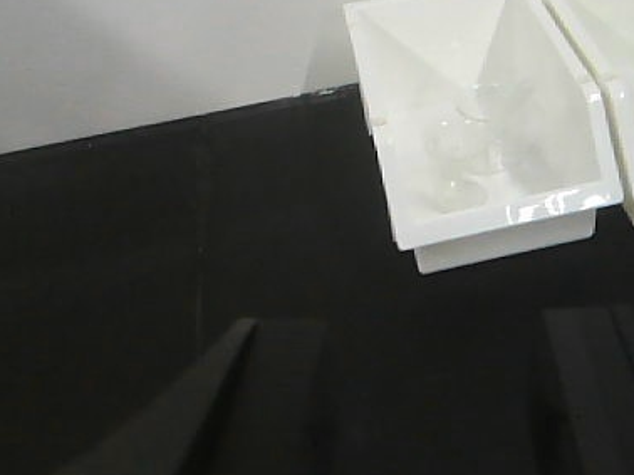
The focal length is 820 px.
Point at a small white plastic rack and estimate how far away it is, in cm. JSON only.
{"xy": [430, 47], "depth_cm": 69.9}
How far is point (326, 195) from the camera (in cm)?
66.5
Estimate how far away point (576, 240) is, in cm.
59.2
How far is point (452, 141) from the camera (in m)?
0.657
